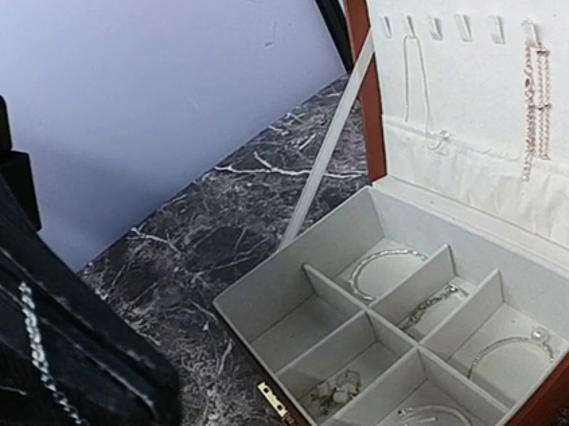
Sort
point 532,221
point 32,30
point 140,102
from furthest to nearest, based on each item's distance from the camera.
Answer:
1. point 140,102
2. point 32,30
3. point 532,221

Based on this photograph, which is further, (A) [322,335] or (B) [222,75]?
(B) [222,75]

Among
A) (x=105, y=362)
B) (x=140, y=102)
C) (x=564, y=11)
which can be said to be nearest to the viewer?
(x=105, y=362)

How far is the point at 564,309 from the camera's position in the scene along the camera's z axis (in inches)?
9.77

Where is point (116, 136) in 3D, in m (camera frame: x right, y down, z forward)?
(-0.259, -0.123, 0.680)

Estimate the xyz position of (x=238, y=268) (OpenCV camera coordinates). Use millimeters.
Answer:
(-48, 58, 481)

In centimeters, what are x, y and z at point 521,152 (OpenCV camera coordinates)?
(14.9, -4.0, 26.5)

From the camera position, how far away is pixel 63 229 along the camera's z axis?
2.171 ft

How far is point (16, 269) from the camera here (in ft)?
0.205

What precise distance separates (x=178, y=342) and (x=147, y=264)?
17.3cm

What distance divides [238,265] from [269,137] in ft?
0.990

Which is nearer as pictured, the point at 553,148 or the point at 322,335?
the point at 553,148

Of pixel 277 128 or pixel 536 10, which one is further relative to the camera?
pixel 277 128

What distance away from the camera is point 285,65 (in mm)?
820

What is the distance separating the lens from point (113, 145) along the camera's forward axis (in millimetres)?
680

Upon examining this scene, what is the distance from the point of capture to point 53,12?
0.577 metres

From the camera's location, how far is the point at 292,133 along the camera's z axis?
2.311 feet

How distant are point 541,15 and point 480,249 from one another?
0.523 feet

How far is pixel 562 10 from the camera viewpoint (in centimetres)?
20.1

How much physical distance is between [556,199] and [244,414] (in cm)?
26.5

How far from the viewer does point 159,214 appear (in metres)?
0.676

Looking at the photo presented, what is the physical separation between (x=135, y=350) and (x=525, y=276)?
275mm
